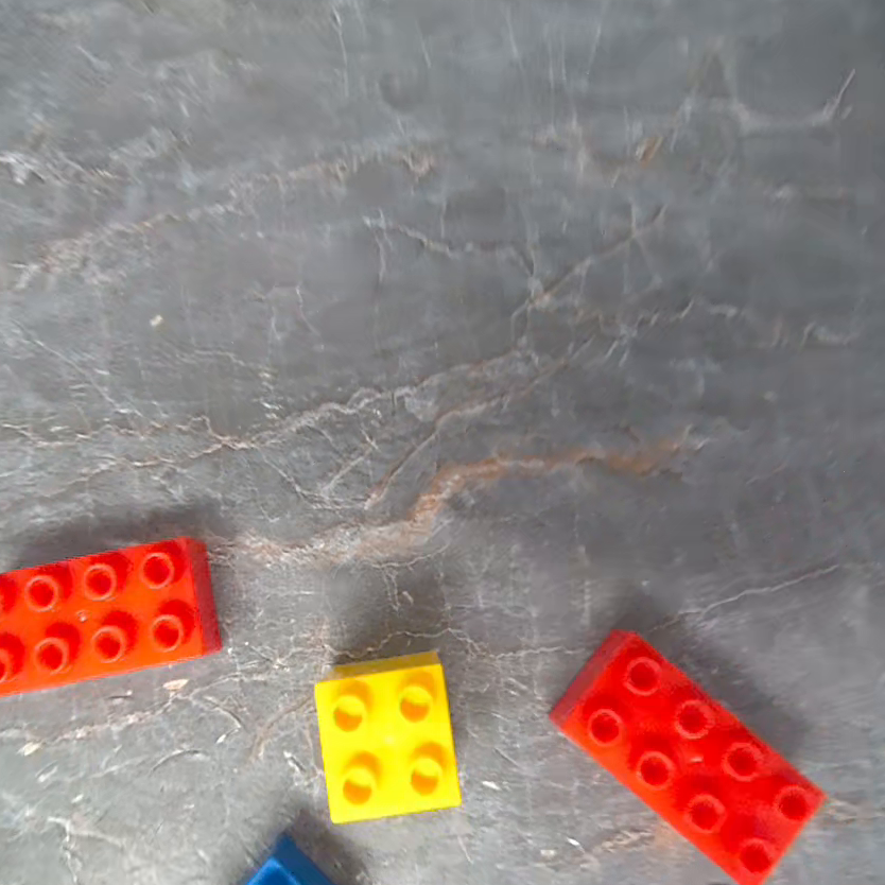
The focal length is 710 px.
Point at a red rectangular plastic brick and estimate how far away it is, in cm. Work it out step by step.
Position in the image: (656, 731)
Edges: (647, 803), (727, 711)
Apparent span = sqrt((727 - 647)**2 + (803 - 711)**2) = 122 px
Real span ~ 3.1 cm
Distance from the camera = focal length * real span / apparent span = 710 * 3.1 / 122 = 18.0 cm
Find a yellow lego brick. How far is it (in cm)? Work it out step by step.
Position in the image: (387, 731)
Edges: (320, 747), (452, 728)
Apparent span = sqrt((452 - 320)**2 + (747 - 728)**2) = 133 px
Real span ~ 3.2 cm
Distance from the camera = focal length * real span / apparent span = 710 * 3.2 / 133 = 17.1 cm
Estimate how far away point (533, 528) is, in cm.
21.4
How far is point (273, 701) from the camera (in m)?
0.213
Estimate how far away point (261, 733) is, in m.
0.213
